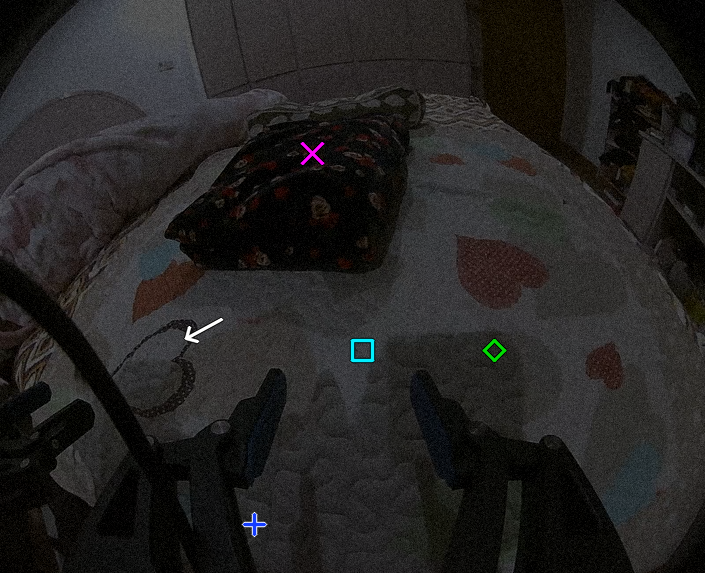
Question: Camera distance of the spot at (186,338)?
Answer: 8.2 inches.

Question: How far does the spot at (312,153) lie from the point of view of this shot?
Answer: 9.4 inches.

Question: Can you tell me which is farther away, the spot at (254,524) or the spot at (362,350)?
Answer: The spot at (362,350).

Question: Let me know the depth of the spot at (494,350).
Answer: 6.4 inches.

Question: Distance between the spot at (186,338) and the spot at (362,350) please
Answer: 6.2 inches.

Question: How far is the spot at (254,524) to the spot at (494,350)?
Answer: 7.4 inches.

